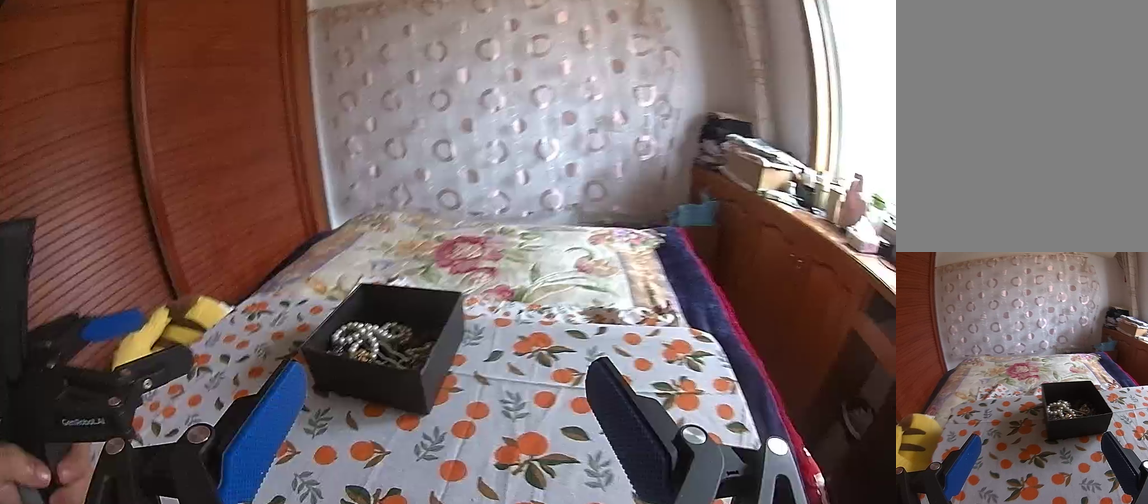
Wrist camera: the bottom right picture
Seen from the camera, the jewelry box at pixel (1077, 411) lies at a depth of thirty centimetres.
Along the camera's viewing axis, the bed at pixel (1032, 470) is twenty-two centimetres out.
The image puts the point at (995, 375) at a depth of one hundred eighteen centimetres.
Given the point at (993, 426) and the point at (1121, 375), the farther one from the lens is the point at (1121, 375).
